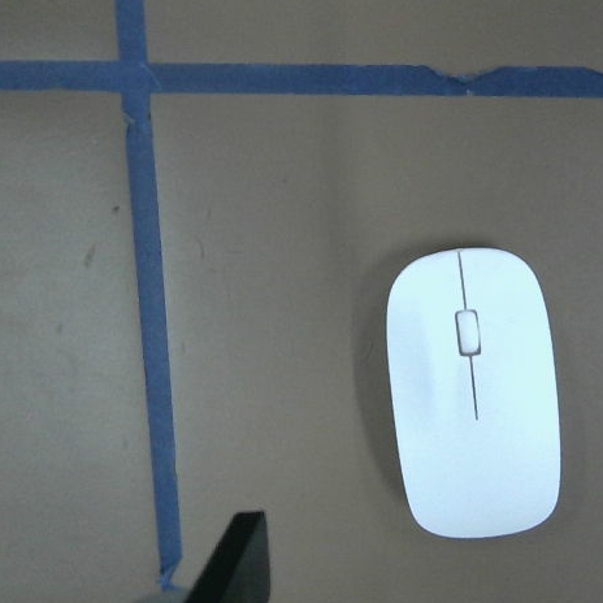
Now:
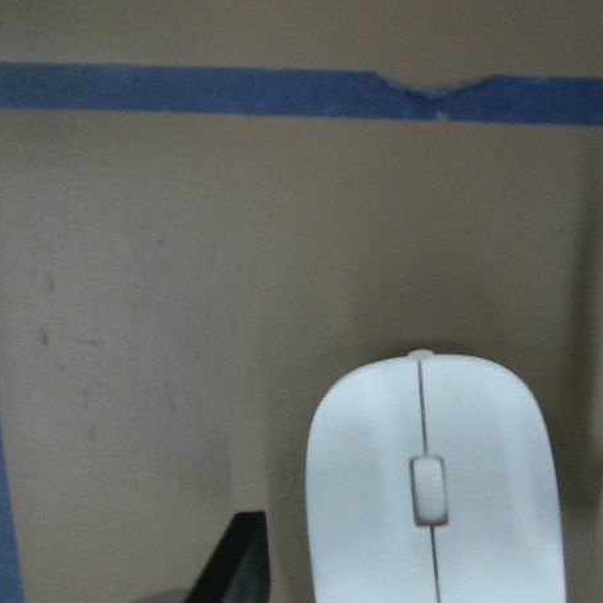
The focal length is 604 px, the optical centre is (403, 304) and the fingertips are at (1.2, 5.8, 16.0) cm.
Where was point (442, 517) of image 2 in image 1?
[477, 348]
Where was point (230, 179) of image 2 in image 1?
[332, 138]
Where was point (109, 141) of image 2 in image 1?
[252, 114]
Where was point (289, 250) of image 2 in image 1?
[371, 183]
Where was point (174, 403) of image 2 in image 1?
[289, 291]
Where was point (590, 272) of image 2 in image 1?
[567, 193]
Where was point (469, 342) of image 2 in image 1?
[490, 242]
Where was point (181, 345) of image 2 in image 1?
[296, 250]
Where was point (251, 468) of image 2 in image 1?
[342, 336]
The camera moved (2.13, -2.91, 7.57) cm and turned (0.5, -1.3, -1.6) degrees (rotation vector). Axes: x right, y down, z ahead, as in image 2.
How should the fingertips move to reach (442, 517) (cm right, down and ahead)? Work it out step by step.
In image 1: (477, 348)
Lens distortion: small
With the camera's turn undone = (477, 348) rotated by (-0.5, 1.3, 1.6) degrees = (490, 356)
Disparity in y = 356 - 517 = -161 px
Pixels from centre = 356 - 304 = 52 px
Depth = (focal length * move down - pixels from centre * move ahead) / disparity = (604 * (-2.91) - 52 * 7.57) / (-161) = (-1757.64 - 393.64) / (-161) = -2151.28 / (-161) = 13.4 cm
Right of the camera = (x - centre x) * depth / focal length = (442 - 403) * 13.4 / 604 = 0.9 cm
Down from the camera = (y - centre y) * depth / focal length = (517 - 304) * 13.4 / 604 = 4.7 cm
From the fingertips = (right, down, depth) - fingertips = (0.9, 4.7, 13.4) - (1.2, 5.8, 16.0) = (-0.3, -1.1, -2.6) cm
If I closed now, would that point be between the fingertips? maybe
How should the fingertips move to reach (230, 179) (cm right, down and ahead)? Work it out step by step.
In image 1: (332, 138)
Lens distortion: small
With the camera's turn undone = (332, 138) rotated by (-0.5, 1.3, 1.6) degrees = (351, 142)
Disparity in x = 351 - 230 = 121 px
Pixels from centre = 351 - 403 = -52 px
Depth = (focal length * move right - pixels from centre * move ahead) / disparity = (604 * 2.13 - (-52) * 7.57) / 121 = (1286.52 - (-393.64)) / 121 = 1680.16 / 121 = 13.9 cm
Right of the camera = (x - centre x) * depth / focal length = (230 - 403) * 13.9 / 604 = -4.0 cm
Down from the camera = (y - centre y) * depth / focal length = (179 - 304) * 13.9 / 604 = -2.9 cm
From the fingertips = (right, down, depth) - fingertips = (-4.0, -2.9, 13.9) - (1.2, 5.8, 16.0) = (-5.2, -8.7, -2.1) cm
If I closed now, would that point be between the fingertips? no
